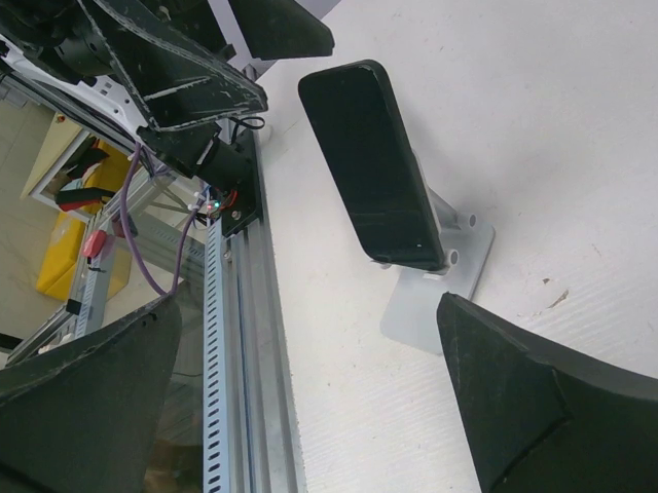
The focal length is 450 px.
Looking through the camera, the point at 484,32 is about 468 millimetres away.
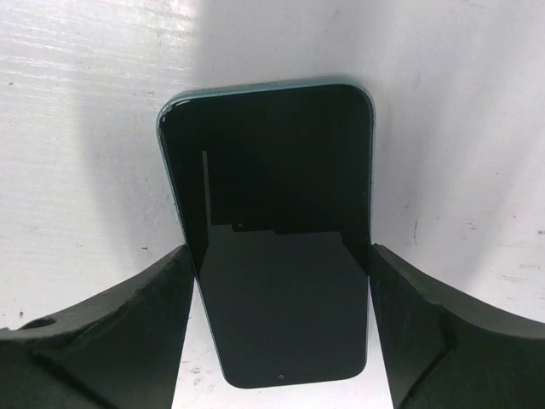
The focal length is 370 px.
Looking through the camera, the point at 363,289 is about 167 millimetres away.
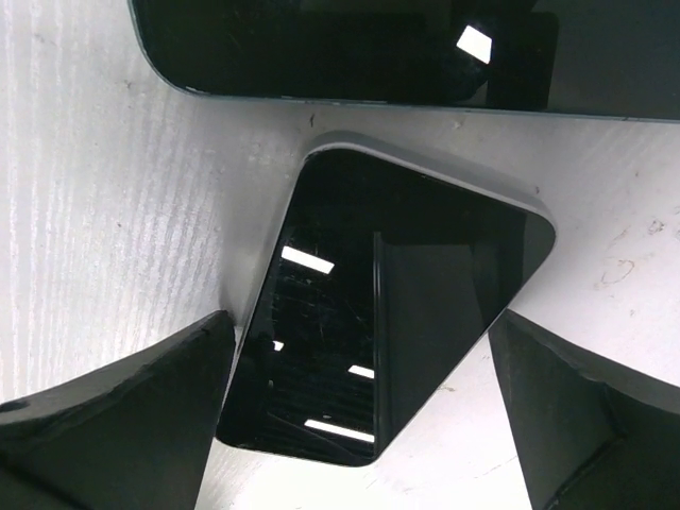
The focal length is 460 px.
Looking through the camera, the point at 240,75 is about 99 millimetres away.
